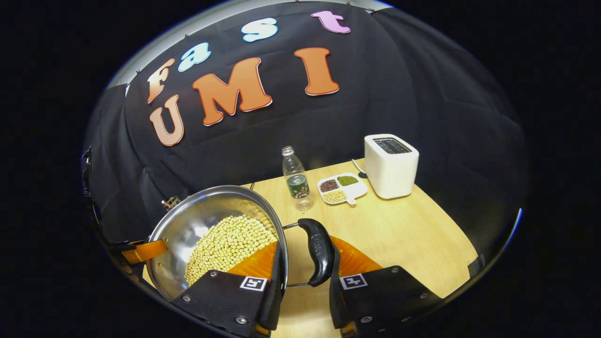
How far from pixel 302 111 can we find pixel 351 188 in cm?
43.3

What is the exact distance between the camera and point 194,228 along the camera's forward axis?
0.207 m

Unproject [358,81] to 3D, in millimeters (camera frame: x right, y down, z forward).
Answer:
(276, -497, 562)

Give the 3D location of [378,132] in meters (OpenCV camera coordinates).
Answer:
(0.412, -0.247, 0.705)

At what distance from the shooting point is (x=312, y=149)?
0.736 m

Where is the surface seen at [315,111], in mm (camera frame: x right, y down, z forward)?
(66, -317, 634)

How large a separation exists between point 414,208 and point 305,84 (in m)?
0.676

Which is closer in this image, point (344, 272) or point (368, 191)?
point (344, 272)

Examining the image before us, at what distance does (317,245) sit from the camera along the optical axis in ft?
0.360

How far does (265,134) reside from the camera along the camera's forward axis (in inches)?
26.02

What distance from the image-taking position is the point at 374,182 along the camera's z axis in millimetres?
449

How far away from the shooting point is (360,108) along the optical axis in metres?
0.639

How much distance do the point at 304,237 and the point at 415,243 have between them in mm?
292

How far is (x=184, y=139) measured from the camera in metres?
0.606

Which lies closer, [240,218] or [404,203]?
[240,218]

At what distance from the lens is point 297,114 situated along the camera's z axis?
63.3cm

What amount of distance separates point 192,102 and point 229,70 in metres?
0.254

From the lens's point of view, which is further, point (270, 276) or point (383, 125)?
point (383, 125)

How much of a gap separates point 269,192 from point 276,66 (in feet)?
2.051

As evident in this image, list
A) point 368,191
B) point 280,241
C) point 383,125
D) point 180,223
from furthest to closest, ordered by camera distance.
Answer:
point 383,125 → point 368,191 → point 180,223 → point 280,241

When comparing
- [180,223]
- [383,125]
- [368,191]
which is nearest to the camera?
[180,223]

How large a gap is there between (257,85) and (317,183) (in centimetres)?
54.3

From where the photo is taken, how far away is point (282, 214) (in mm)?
474
